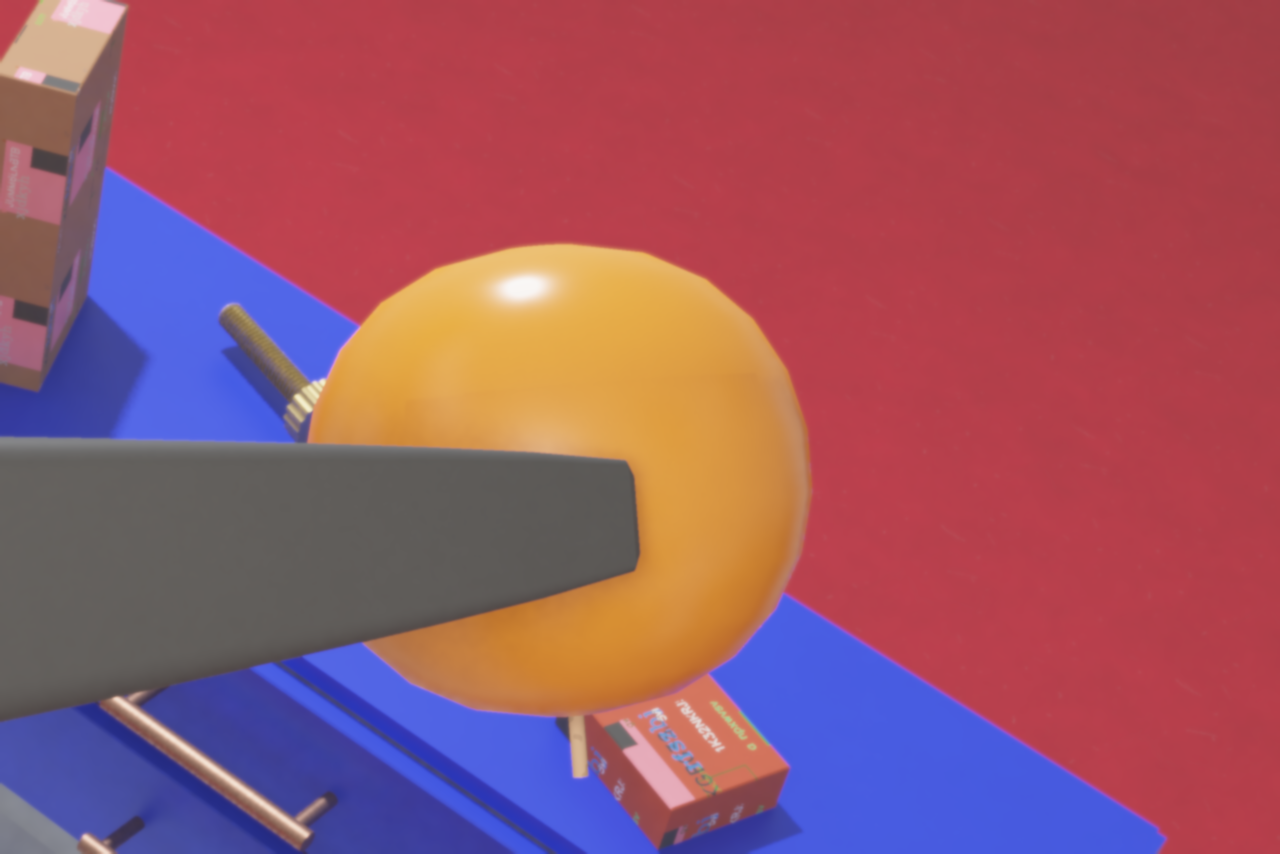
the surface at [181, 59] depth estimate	9 feet
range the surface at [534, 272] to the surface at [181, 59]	8 feet
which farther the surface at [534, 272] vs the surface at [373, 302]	the surface at [373, 302]
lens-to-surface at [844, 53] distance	10 feet
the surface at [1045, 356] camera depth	8 feet
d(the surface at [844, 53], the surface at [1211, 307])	2 feet
